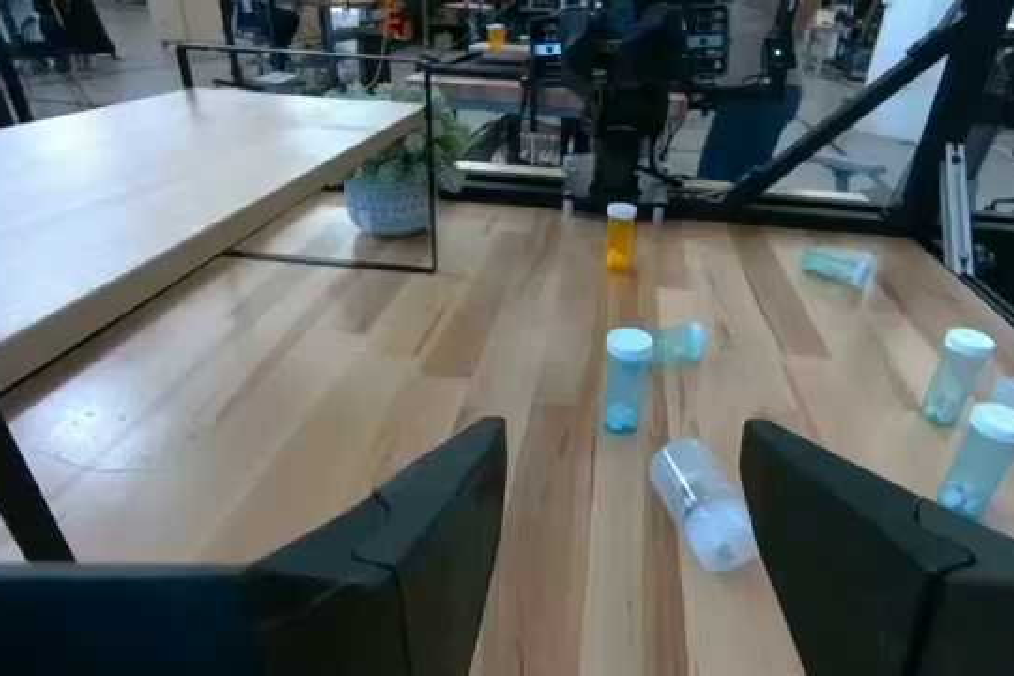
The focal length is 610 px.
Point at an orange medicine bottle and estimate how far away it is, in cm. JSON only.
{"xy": [620, 213], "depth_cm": 56.0}
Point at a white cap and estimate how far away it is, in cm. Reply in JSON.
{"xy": [999, 423], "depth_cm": 30.2}
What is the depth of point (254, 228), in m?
0.264
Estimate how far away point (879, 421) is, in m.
0.400
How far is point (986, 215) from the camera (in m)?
0.731
